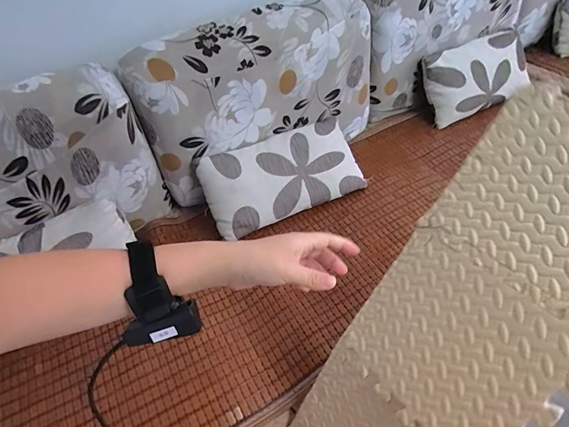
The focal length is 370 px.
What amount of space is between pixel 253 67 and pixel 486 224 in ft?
2.313

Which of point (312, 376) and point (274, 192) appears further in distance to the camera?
point (274, 192)

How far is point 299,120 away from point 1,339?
1.016 meters

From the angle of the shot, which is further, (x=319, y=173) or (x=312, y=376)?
(x=319, y=173)

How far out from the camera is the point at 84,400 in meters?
0.833

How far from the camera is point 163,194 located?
1.103 m

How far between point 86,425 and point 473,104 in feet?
4.978

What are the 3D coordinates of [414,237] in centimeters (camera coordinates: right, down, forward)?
(24.2, 4.5, 69.2)

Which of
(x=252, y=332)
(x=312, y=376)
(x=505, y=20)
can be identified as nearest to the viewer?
(x=312, y=376)

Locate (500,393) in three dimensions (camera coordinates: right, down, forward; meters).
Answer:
(0.323, 0.269, 0.555)

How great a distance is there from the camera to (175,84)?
915 millimetres

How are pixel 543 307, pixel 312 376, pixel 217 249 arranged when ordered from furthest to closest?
pixel 312 376
pixel 543 307
pixel 217 249

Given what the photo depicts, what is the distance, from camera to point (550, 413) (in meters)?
0.518

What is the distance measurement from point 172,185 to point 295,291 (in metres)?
0.468

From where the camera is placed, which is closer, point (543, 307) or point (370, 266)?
point (543, 307)

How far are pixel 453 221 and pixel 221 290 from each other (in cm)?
62.0

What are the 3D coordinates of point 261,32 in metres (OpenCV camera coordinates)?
(-0.061, -0.486, 0.995)

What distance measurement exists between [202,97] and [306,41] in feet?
1.114

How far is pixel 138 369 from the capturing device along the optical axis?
0.876 metres

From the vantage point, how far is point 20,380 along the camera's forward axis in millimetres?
877

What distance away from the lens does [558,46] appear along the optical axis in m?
1.677

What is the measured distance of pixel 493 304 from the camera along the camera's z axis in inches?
23.10

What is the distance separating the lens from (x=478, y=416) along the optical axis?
57.0 centimetres
